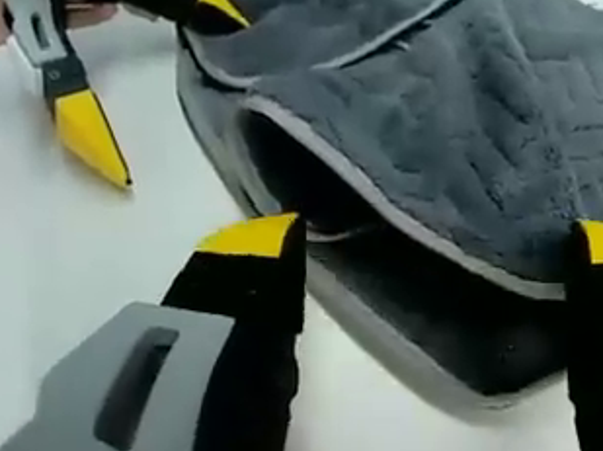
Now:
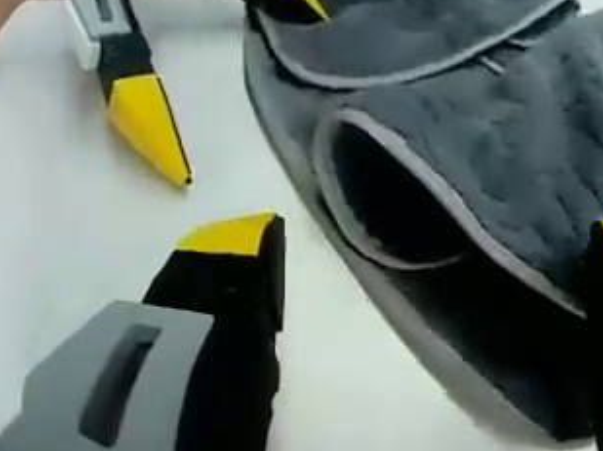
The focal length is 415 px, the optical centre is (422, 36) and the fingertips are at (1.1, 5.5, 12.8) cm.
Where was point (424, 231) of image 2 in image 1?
[333, 205]
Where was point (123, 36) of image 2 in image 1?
[61, 60]
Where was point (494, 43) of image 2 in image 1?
[408, 26]
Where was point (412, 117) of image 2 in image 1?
[319, 101]
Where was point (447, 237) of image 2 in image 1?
[354, 209]
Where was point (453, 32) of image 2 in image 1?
[366, 20]
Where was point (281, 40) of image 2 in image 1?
[206, 51]
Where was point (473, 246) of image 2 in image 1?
[380, 219]
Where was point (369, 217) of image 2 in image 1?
[283, 196]
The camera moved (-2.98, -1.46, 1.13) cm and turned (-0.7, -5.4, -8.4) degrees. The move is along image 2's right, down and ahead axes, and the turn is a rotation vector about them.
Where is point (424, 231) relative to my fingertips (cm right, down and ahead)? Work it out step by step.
Match in image 1: (333, 205)
Lens distortion: too large to triangulate
Depth ≈ 14.8 cm
Right of the camera ≈ 0.1 cm
Down from the camera ≈ 7.5 cm
Offset = (right, down, depth) - fingertips = (0.1, 7.5, 14.8) - (1.1, 5.5, 12.8) = (-1.0, 2.0, 2.0) cm
If I closed now, would that point be between the fingertips? no
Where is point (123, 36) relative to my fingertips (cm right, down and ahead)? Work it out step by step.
Match in image 1: (61, 60)
Lens distortion: too large to triangulate
Depth ≈ 15.3 cm
Right of the camera ≈ -13.6 cm
Down from the camera ≈ 0.0 cm
Offset = (right, down, depth) - fingertips = (-13.6, 0.0, 15.3) - (1.1, 5.5, 12.8) = (-14.7, -5.5, 2.5) cm
If I closed now, would that point be between the fingertips? no
